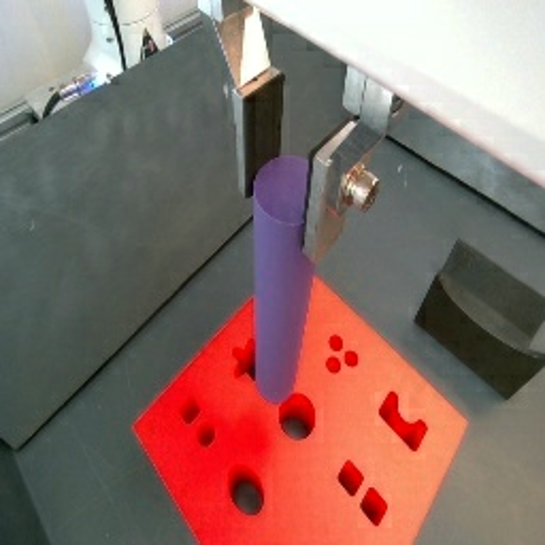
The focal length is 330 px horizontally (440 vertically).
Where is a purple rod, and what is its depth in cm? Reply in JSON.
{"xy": [284, 299], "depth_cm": 17.8}
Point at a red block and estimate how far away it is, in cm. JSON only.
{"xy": [367, 443], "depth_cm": 31.2}
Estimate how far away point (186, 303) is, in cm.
44.6
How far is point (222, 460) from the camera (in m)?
0.306
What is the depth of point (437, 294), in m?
0.387
